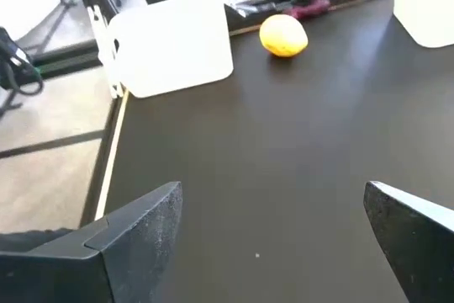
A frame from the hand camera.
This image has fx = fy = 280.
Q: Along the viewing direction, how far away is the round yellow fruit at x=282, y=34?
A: 42.8 cm
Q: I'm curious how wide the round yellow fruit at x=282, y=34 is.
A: 6.8 cm
